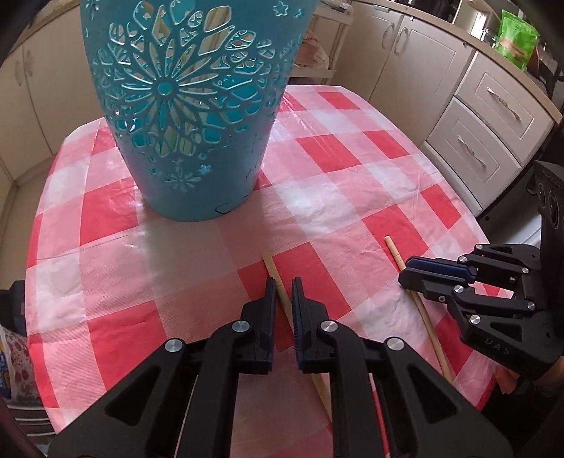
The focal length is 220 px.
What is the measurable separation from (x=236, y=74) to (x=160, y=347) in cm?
10.7

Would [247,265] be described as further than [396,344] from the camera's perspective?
Yes

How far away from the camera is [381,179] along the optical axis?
0.212m

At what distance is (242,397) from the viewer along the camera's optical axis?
0.090 m

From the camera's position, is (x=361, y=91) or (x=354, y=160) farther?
(x=361, y=91)

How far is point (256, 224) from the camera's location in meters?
0.154

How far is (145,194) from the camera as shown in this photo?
0.410 feet

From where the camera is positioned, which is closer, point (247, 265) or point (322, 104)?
point (247, 265)

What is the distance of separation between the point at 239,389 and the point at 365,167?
22.8 cm

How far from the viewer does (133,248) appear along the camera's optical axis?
0.123 metres

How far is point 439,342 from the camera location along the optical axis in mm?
122

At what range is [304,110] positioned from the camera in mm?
260

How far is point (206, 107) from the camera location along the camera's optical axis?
74 millimetres

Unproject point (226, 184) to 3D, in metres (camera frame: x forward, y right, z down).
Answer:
(0.126, -0.032, -0.027)

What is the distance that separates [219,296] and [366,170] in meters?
0.189

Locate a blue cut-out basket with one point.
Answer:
(183, 106)

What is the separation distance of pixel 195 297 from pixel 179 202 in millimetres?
59

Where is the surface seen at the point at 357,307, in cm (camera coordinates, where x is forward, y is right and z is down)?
(13.3, 5.2, 5.2)
